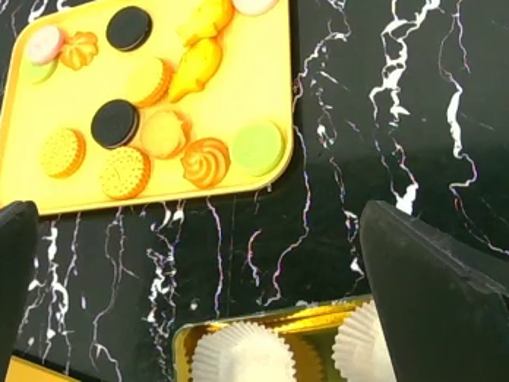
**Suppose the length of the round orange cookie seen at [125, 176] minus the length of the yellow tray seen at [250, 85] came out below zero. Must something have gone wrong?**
no

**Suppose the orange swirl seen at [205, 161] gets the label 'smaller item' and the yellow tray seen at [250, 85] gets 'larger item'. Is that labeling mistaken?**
no

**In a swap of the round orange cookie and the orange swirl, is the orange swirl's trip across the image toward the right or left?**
left

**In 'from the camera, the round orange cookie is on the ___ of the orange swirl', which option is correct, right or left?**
left

